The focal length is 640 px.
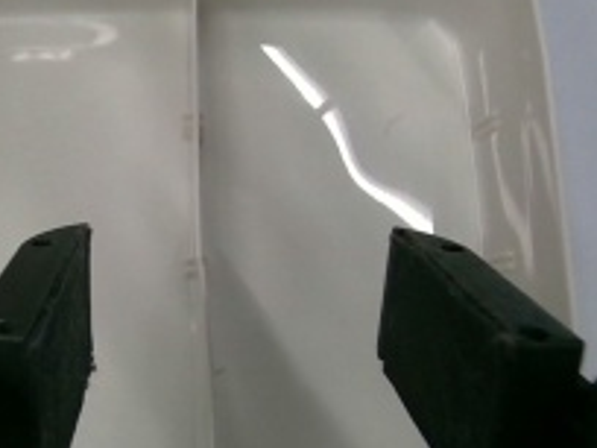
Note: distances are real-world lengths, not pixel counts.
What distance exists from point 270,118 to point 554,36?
0.292ft

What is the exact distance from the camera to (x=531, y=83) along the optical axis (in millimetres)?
197

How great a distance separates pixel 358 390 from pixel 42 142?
0.361 ft

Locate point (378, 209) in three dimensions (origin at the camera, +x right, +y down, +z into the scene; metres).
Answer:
(0.021, -0.004, 0.186)

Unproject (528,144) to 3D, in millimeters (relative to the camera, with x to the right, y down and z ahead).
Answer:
(63, -22, 194)

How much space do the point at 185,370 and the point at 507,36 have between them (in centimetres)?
13.3

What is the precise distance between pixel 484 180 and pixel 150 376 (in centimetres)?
10.8

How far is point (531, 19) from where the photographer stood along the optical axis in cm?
19.9

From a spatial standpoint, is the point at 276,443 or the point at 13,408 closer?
the point at 13,408

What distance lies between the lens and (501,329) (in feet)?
0.251

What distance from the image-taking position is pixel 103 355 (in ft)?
0.534

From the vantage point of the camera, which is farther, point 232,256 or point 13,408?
point 232,256

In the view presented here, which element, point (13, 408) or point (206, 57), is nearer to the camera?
point (13, 408)

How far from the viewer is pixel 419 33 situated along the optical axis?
19.8 cm

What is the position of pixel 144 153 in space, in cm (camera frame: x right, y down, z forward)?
(-4.3, -2.0, 17.4)

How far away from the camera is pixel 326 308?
178 millimetres

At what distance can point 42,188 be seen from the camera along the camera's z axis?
0.166 m

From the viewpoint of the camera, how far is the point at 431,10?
0.198 meters

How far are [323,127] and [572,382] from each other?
122mm

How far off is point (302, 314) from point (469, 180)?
0.061 m

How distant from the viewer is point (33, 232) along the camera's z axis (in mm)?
164
